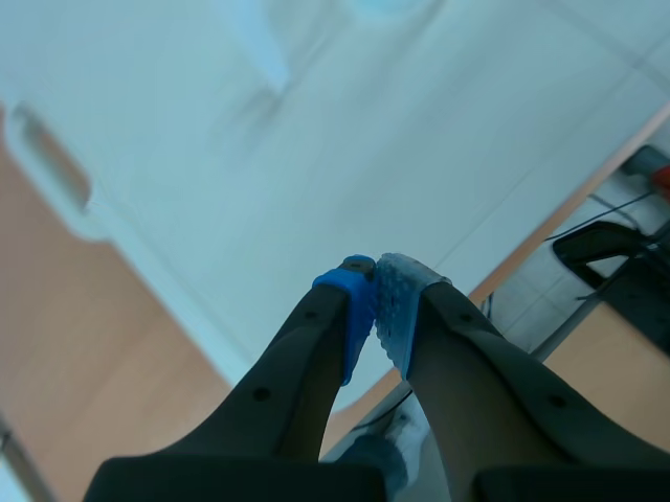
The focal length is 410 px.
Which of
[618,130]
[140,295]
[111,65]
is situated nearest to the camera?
[618,130]

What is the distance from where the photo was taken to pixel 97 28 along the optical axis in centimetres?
28.3

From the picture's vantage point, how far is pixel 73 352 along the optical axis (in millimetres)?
564

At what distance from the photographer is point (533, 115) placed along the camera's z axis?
0.675 ft

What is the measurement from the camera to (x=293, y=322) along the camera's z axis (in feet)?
0.304

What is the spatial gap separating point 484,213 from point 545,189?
0.031 m

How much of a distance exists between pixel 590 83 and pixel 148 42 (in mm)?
267

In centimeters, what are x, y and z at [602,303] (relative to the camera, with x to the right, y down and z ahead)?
(24.3, 4.1, 37.6)

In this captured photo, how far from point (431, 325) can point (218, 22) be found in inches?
9.81

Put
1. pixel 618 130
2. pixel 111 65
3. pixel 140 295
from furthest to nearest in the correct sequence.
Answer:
1. pixel 140 295
2. pixel 111 65
3. pixel 618 130

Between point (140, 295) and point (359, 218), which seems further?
point (140, 295)

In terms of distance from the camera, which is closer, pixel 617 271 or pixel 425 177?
pixel 425 177

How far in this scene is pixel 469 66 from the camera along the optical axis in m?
0.215

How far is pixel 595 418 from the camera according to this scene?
2.48 inches

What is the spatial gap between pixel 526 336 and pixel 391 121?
0.935m

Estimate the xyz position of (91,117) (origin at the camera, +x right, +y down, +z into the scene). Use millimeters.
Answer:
(-170, -98, 282)

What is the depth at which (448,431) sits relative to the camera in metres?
0.091

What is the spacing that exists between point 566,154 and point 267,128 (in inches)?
6.44

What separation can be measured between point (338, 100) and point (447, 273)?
0.377ft

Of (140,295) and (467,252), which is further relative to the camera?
(140,295)

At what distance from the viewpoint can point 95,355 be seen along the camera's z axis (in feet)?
1.819

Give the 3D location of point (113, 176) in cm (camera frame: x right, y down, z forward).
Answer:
(-15.1, -5.6, 27.6)

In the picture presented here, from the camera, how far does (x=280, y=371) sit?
0.074 m
